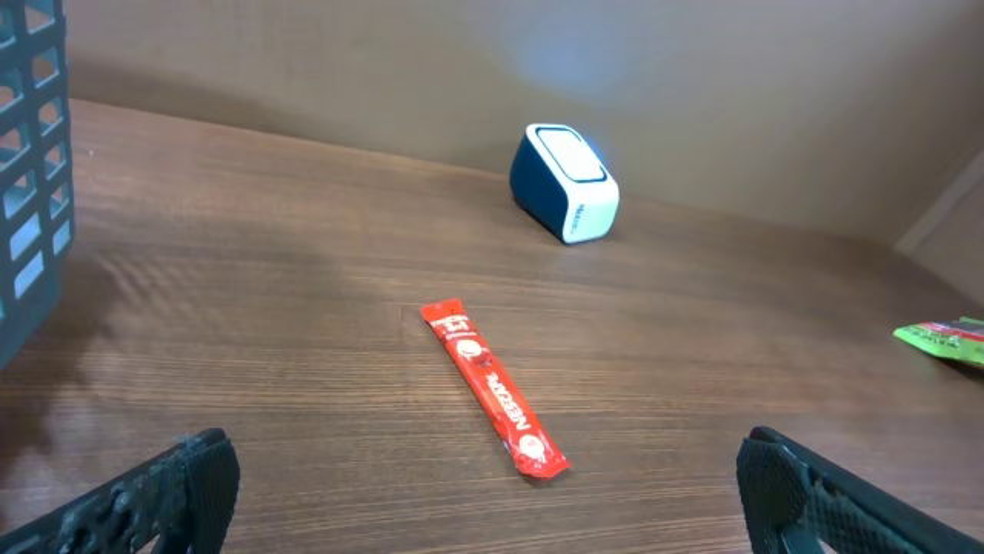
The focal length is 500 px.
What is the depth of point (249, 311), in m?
0.330
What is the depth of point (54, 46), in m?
0.235
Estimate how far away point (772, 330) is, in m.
0.525
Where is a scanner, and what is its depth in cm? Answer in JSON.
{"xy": [565, 183], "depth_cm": 51.5}
